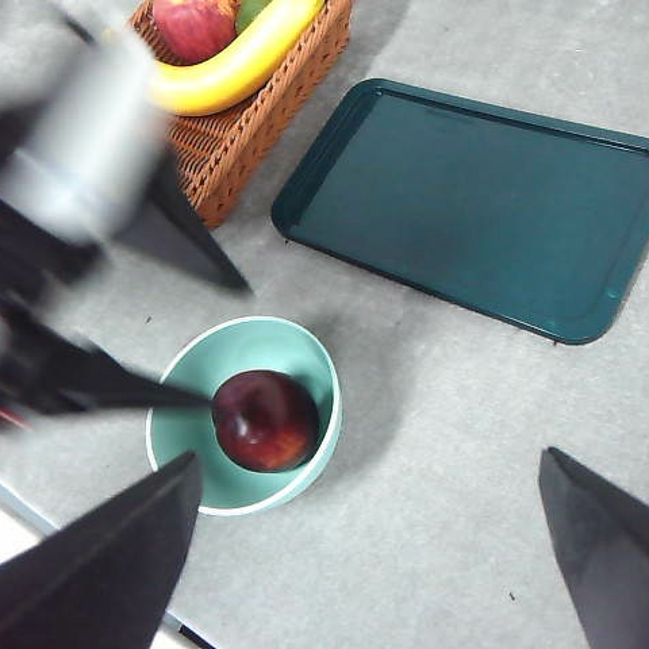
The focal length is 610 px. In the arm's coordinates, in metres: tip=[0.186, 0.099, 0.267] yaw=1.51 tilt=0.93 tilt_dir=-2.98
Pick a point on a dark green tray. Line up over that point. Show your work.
Dark green tray: at (483, 203)
Where the gripper would land: (498, 602)
Gap right in the image ≈ 0.016 m (measured parallel to the ground, though from here the point appears left of the landing spot)
Gap up in the image ≈ 0.260 m
Image right, in the arm's axes = (cos(yaw), sin(yaw)) = (cos(1.51), sin(1.51)) = (0.061, 0.998)
Image up, in the arm's axes = (-sin(yaw), cos(yaw)) = (-0.998, 0.061)
Move = gap right * image right + gap up * image up = 0.016 * (0.061, 0.998) + 0.260 * (-0.998, 0.061) = (-0.259, 0.032) m
Goal = tip + move = (0.186, 0.099) + (-0.259, 0.032) = (-0.073, 0.131) m
Length of the move = sqrt((-0.259)^2 + 0.032^2) = 0.261 m
Already lined up (within 0.02 m)? 0.261 >= 0.02, so no
